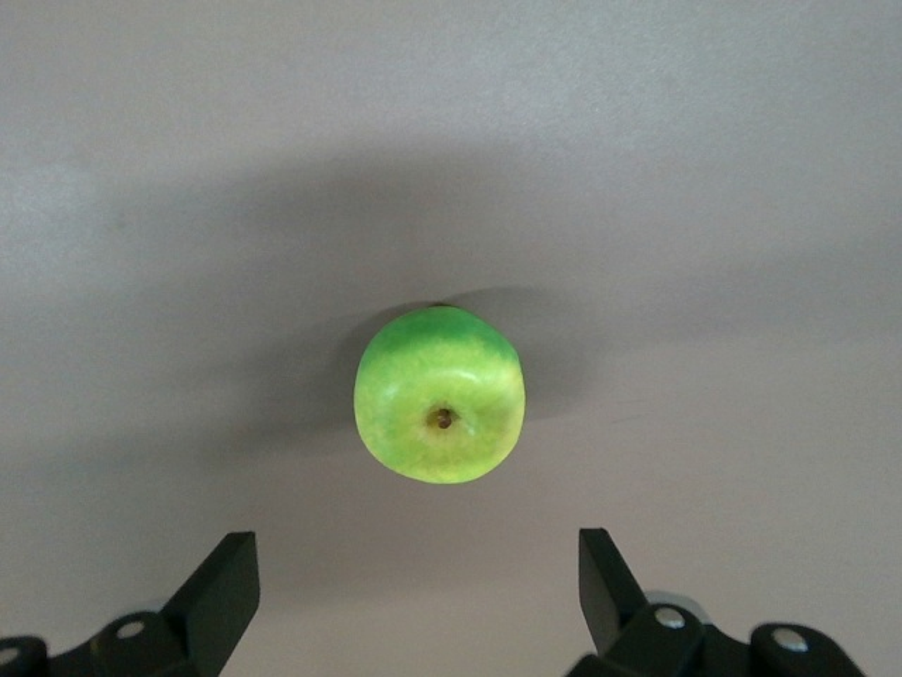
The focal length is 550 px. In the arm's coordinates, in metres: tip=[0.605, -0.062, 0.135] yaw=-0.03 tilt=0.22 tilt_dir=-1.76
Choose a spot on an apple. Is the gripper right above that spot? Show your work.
Apple: pixel (440, 397)
Where the gripper would land: (434, 416)
Error right in the picture ≈ 0.003 m
Error up in the picture ≈ 0.010 m
Picture right, in the arm's axes = (cos(yaw), sin(yaw)) = (cos(-0.03), sin(-0.03)) = (1.000, -0.030)
Picture up, in the arm's axes = (-sin(yaw), cos(yaw)) = (0.030, 1.000)
Move = error right × picture right + error up × picture up = 0.003 × (1.000, -0.030) + 0.010 × (0.030, 1.000) = (0.003, 0.010) m
Goal = tip + move = (0.605, -0.062) + (0.003, 0.010) = (0.608, -0.052) m
Length of the move = √(0.003² + 0.010²) = 0.010 m
Lined up (within 0.02 m)? 0.010 < 0.02, so yes
